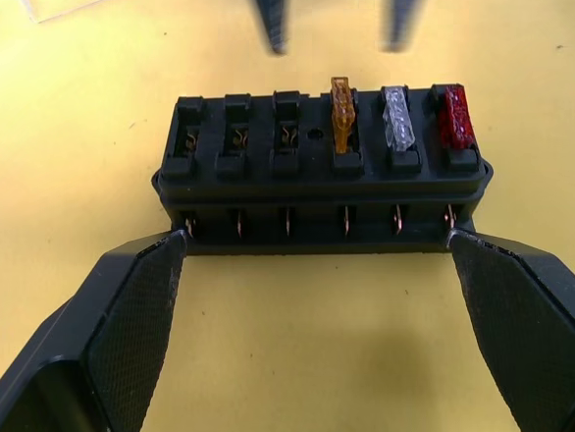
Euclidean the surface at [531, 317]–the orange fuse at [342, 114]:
6 cm
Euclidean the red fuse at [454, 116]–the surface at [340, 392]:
8 cm
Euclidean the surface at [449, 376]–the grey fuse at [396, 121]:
7 cm
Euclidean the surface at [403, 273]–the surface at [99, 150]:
12 cm
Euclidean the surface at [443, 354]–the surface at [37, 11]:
25 cm
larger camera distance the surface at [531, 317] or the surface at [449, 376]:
the surface at [449, 376]
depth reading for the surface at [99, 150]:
15 cm
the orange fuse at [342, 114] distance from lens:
10 cm
